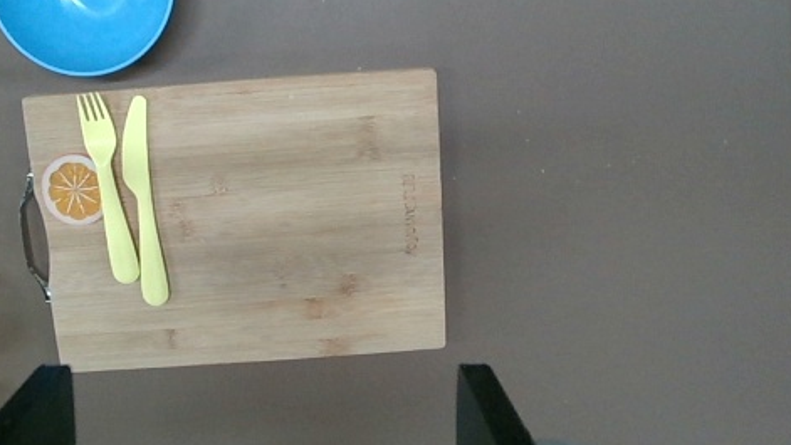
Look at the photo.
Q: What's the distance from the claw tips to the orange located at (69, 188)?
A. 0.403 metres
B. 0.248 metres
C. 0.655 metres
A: A
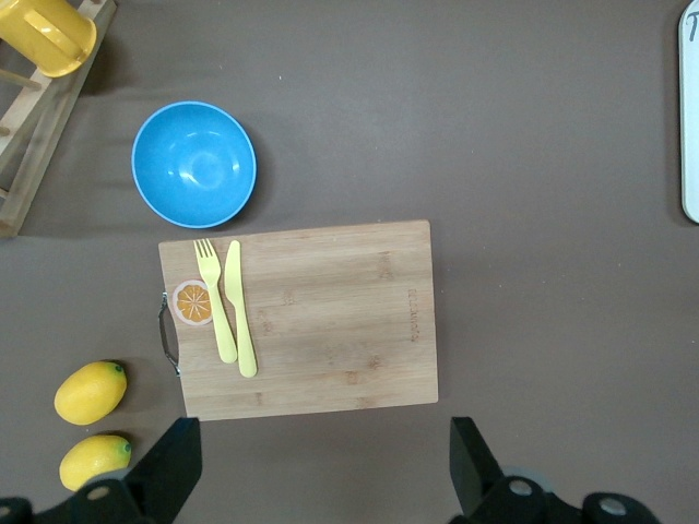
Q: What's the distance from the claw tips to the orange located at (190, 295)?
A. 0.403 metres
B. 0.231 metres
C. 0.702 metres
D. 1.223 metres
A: A
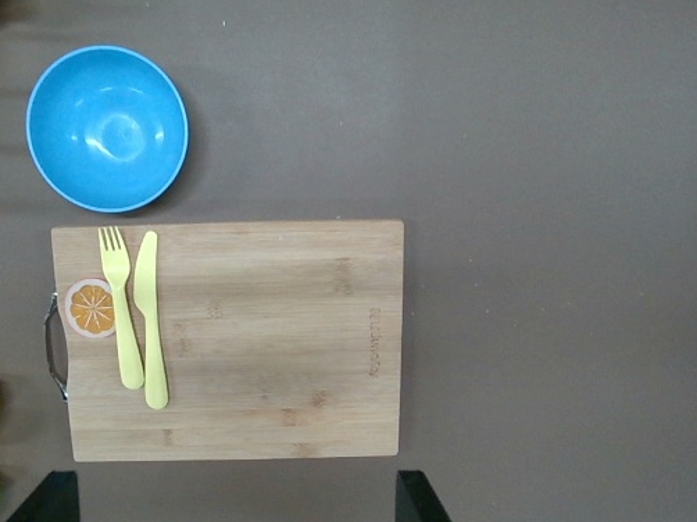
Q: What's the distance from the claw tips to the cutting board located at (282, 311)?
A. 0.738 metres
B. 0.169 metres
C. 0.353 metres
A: C
